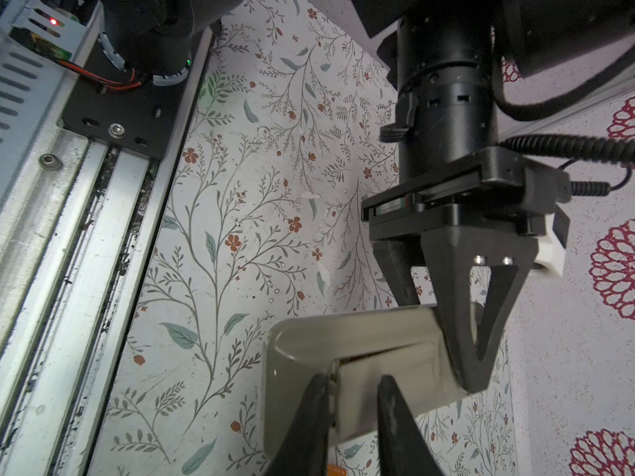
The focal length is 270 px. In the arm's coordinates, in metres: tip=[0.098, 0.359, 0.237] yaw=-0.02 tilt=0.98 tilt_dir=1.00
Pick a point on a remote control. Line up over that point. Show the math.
Remote control: pixel (347, 336)
Going straight down, the gripper lands at: (337, 387)
Offset right in the image ≈ 0.006 m
Offset up in the image ≈ 0.017 m
Image right, in the arm's axes = (cos(yaw), sin(yaw)) = (cos(-0.02), sin(-0.02)) = (1.000, -0.020)
Image up, in the arm's axes = (-sin(yaw), cos(yaw)) = (0.020, 1.000)
Move = offset right * image right + offset up * image up = 0.006 * (1.000, -0.020) + 0.017 * (0.020, 1.000) = (0.006, 0.017) m
Goal = tip + move = (0.098, 0.359) + (0.006, 0.017) = (0.104, 0.376) m
Distance to move = sqrt(0.006^2 + 0.017^2) = 0.018 m
Lined up before moving (within 0.02 m)? 0.018 < 0.02, so yes
